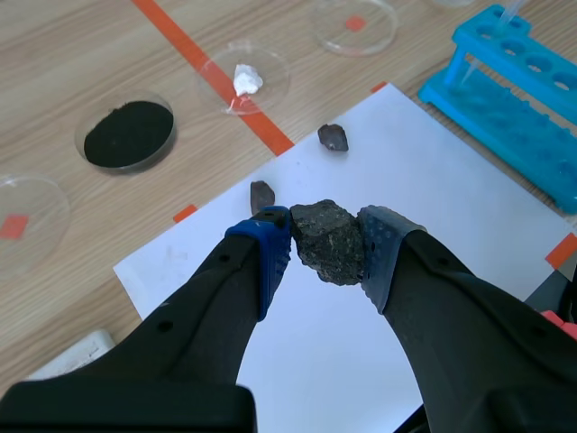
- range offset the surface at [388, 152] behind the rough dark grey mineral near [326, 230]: 17.3 cm
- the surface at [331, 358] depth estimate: 23.4 cm
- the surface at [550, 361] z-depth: 6.5 cm
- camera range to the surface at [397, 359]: 23.3 cm
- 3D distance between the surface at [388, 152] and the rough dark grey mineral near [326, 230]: 19.7 cm
